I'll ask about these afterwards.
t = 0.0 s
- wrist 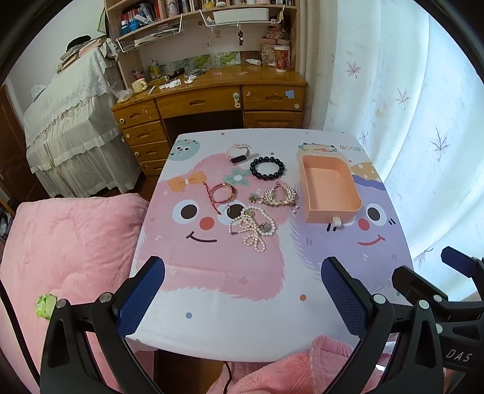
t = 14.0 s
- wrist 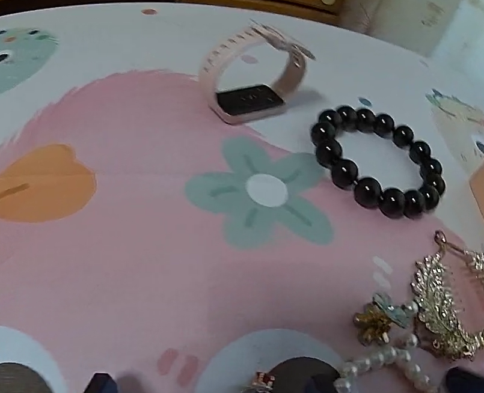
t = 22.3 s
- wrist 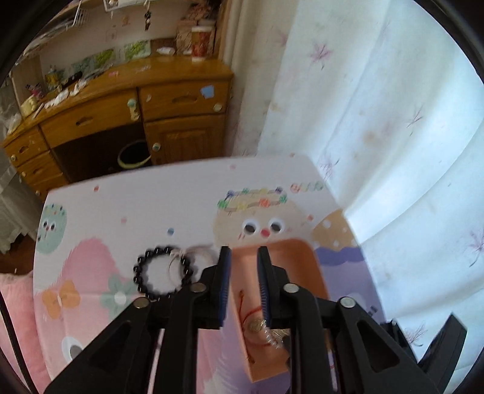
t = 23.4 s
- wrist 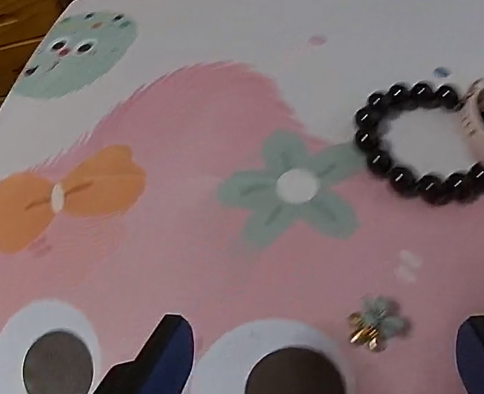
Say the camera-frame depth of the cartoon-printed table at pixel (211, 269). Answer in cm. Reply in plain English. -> Estimated at 20.2 centimetres.
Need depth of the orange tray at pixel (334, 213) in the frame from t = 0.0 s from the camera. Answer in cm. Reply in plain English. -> It's about 35.5 centimetres away.
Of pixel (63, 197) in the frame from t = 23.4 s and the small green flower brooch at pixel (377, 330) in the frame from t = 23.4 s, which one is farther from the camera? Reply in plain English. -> Pixel (63, 197) in the frame from t = 23.4 s is farther.
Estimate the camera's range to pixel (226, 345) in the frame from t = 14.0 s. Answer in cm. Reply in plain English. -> About 13.1 centimetres from the camera.
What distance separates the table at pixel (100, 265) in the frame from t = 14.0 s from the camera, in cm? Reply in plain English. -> About 14.1 centimetres from the camera.
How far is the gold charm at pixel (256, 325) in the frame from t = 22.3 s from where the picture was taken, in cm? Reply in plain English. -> Its depth is about 21.9 centimetres.
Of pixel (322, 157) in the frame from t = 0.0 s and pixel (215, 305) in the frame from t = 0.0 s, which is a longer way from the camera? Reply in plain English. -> That would be pixel (322, 157) in the frame from t = 0.0 s.
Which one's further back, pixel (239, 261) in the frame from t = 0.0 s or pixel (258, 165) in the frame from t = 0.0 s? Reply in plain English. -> That's pixel (258, 165) in the frame from t = 0.0 s.
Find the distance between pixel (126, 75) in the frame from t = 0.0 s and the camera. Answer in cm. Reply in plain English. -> Maybe 88.9 centimetres.
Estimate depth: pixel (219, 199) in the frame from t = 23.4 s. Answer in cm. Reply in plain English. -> That's 22.3 centimetres.
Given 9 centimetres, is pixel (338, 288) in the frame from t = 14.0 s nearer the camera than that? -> nope
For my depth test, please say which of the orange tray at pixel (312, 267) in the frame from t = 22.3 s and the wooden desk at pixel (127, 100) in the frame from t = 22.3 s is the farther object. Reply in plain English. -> The wooden desk, by depth.
